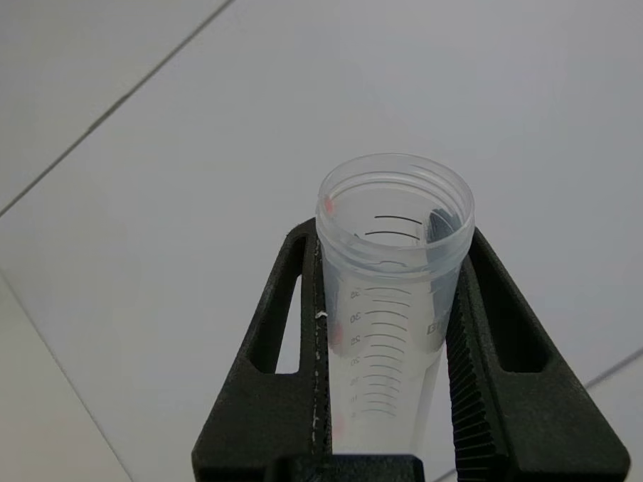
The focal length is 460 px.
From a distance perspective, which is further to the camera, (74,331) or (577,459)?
(74,331)

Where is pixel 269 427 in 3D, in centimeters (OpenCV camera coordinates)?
(-1.1, 4.0, 9.8)

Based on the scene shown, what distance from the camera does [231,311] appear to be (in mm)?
378

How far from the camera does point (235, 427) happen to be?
0.099 metres

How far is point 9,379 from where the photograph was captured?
371 mm

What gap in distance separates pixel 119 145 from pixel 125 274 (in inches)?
4.29

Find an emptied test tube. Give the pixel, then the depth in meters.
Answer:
(391, 274), 0.130 meters

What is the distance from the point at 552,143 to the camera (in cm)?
31.4

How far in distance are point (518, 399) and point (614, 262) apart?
26.2 centimetres

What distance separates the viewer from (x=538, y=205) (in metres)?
0.318

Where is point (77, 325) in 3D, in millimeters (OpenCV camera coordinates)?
(-213, 75, 412)

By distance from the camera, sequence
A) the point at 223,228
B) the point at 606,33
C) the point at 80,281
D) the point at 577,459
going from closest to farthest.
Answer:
the point at 577,459, the point at 606,33, the point at 223,228, the point at 80,281

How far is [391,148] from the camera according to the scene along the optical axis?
0.341 m

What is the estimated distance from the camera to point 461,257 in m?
0.136

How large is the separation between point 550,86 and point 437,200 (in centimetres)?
21.0

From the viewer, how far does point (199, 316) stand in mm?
385

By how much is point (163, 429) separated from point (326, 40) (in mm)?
341

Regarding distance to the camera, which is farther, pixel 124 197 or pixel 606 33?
pixel 124 197
